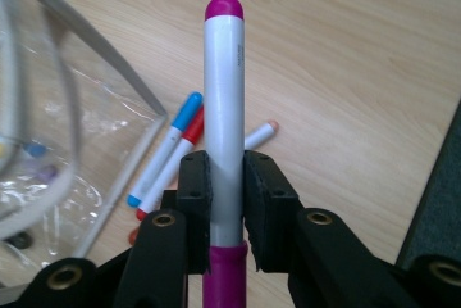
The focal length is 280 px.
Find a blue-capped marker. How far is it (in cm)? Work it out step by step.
Position in the image: (192, 104)
Edge pixels: (131, 204), (199, 92)
Size in pixels = sqrt((199 - 131)**2 + (204 - 92)**2) = 131 px
True size ~ 13.3 cm
Distance from the camera = focal length * true size / size in pixels = 280 * 13.3 / 131 = 28.4 cm
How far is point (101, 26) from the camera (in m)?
0.345
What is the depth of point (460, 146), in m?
0.906
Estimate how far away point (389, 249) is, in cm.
25.4
